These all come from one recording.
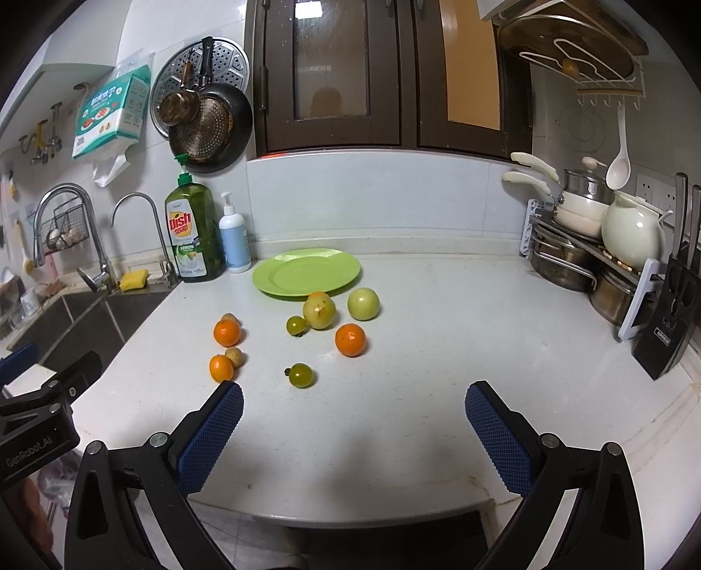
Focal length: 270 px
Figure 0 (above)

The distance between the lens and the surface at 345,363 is 34.0 centimeters.
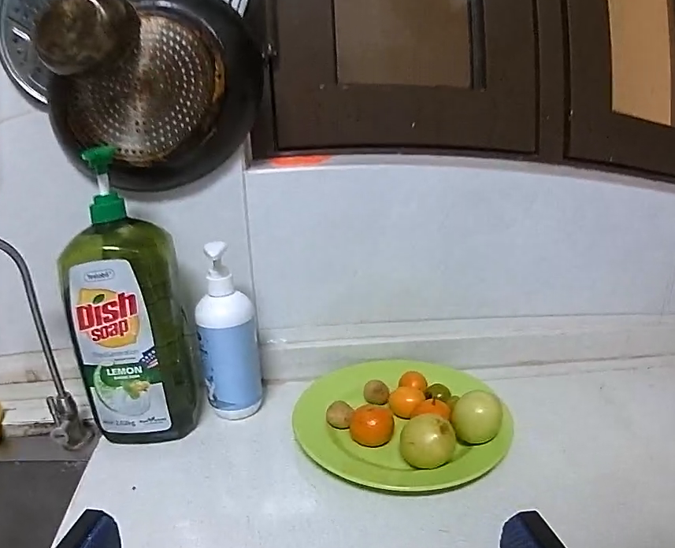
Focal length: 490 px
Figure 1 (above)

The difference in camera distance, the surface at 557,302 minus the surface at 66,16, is 25.6 centimeters.
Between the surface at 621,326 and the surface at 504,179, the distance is 28.1 centimeters.
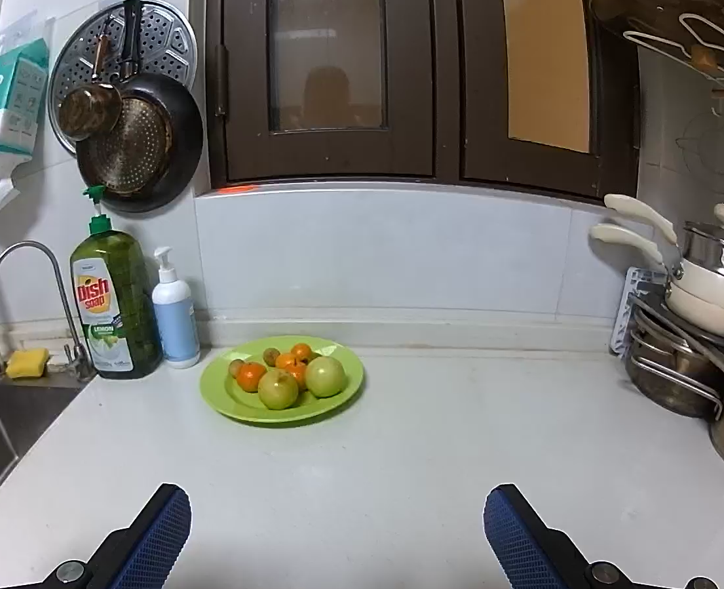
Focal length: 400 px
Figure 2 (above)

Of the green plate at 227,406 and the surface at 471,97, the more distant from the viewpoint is the surface at 471,97.
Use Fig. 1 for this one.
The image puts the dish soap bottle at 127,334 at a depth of 40.9 centimeters.
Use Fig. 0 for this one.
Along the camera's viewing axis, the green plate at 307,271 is 56.9 centimeters out.
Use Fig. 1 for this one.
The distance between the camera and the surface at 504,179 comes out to 53.8 centimeters.
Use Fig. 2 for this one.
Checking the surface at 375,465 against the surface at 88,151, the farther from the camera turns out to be the surface at 88,151.
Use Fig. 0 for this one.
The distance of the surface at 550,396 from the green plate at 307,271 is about 50.0 centimeters.
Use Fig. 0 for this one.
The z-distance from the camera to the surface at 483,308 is 44.1 centimeters.
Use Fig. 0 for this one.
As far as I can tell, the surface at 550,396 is 26.1 centimeters from the camera.
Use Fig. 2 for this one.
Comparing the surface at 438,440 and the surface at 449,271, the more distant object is the surface at 449,271.
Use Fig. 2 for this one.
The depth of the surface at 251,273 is 62.4 centimeters.
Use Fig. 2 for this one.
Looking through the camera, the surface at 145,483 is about 34.4 centimeters away.
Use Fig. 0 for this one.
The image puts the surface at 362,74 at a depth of 50.4 centimeters.
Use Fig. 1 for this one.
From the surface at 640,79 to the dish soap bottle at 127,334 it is 75.9 centimeters.
